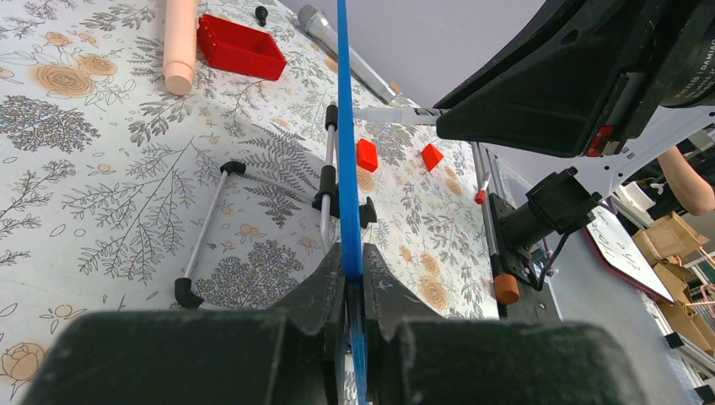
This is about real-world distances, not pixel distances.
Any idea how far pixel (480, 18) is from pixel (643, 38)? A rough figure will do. 62 centimetres
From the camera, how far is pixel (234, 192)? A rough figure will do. The depth is 34 centimetres.
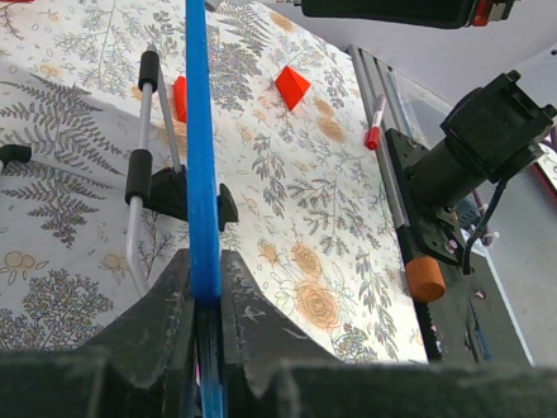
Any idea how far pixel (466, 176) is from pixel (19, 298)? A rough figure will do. 46 centimetres
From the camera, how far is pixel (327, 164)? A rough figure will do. The depth is 57 centimetres.
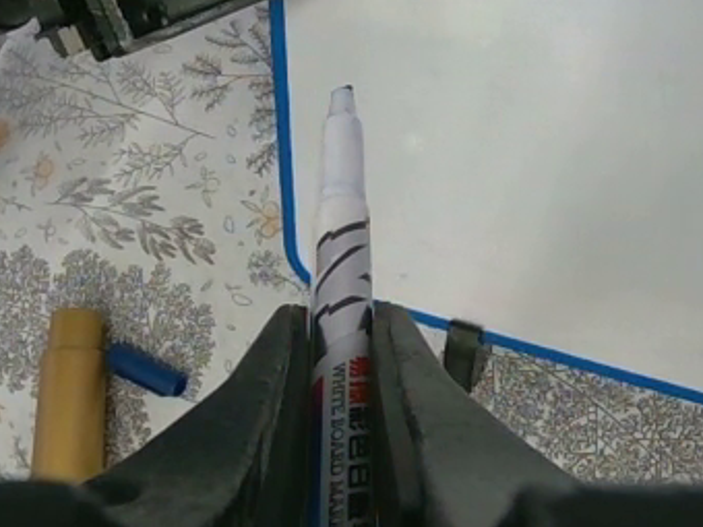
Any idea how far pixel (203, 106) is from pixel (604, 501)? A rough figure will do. 45 centimetres
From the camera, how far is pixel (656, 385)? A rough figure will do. The depth is 34 centimetres.
